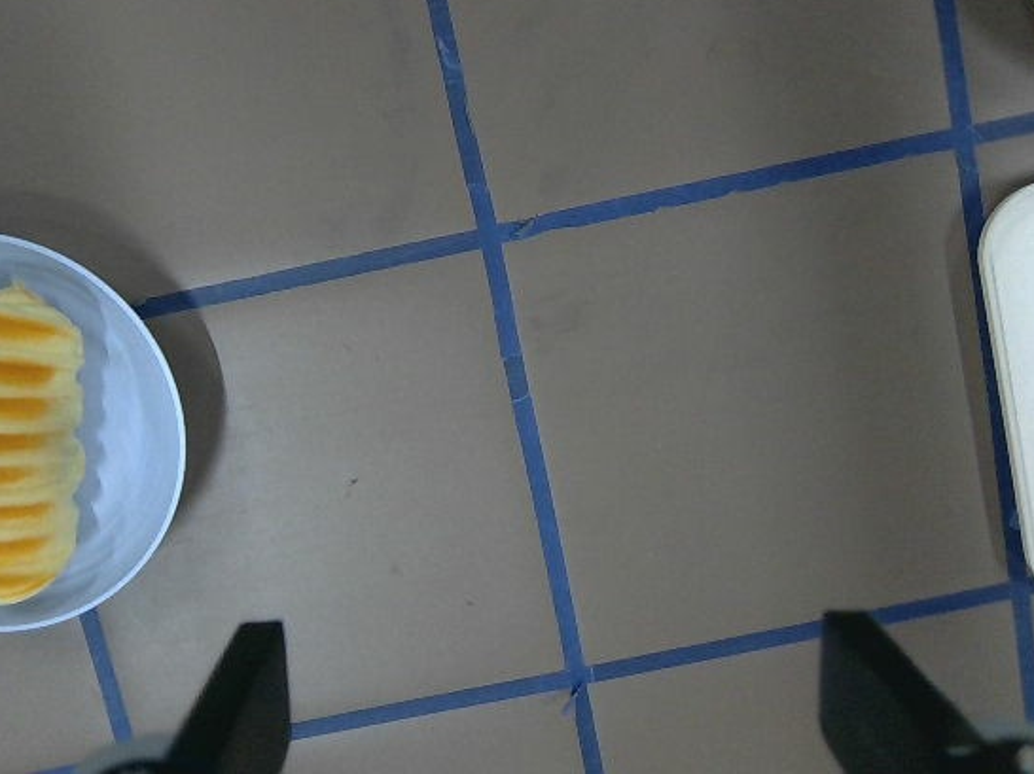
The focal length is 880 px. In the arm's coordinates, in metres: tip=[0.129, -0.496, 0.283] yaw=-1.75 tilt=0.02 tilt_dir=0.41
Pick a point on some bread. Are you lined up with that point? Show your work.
Bread: at (4, 455)
Where the gripper would land: (516, 391)
Offset right in the picture ≈ -0.239 m
Offset up in the picture ≈ -0.018 m
Picture right, in the arm's axes = (cos(yaw), sin(yaw)) = (cos(-1.75), sin(-1.75)) = (-0.178, -0.984)
Picture up, in the arm's axes = (-sin(yaw), cos(yaw)) = (0.984, -0.178)
Move = offset right · picture right + offset up · picture up = -0.239 · (-0.178, -0.984) + (-0.018) · (0.984, -0.178) = (0.025, 0.238) m
Goal = tip + move = (0.129, -0.496) + (0.025, 0.238) = (0.154, -0.258) m
Length of the move = √(0.025² + 0.238²) = 0.239 m
Lined up (within 0.02 m)? 0.239 ≥ 0.02, so no
